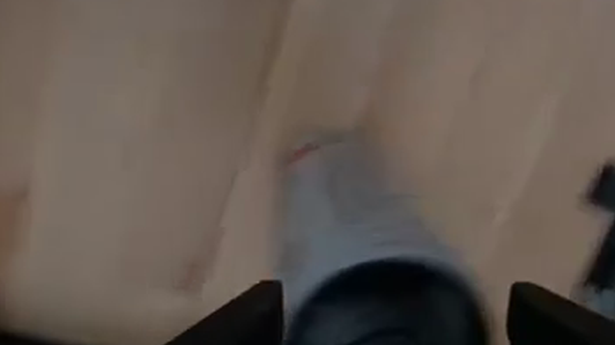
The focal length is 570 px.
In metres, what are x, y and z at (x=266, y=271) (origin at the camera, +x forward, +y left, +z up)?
(0.302, 0.021, -0.053)

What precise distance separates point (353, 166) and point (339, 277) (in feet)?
0.297

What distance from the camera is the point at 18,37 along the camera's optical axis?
0.265m

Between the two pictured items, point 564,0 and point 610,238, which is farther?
point 610,238

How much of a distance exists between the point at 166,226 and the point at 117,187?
0.099 ft

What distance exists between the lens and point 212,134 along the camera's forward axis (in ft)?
0.921

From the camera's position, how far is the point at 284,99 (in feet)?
0.914

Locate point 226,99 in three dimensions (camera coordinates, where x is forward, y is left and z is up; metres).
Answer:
(0.277, 0.038, 0.034)

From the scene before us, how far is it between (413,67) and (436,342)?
0.161 metres

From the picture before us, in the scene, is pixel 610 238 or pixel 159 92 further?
pixel 610 238

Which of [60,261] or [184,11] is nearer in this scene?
[184,11]

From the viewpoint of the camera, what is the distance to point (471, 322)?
0.492ft

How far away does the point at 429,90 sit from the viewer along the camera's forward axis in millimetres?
282

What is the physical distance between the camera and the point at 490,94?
0.284 m

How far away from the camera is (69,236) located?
0.951 ft

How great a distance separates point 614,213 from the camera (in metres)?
0.305

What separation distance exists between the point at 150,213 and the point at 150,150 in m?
0.032

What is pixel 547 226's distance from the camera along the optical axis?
0.305 m

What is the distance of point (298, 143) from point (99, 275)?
0.403 feet

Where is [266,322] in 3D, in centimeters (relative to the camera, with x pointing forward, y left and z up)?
(8.9, 0.6, -2.4)

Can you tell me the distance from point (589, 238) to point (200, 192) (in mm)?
215
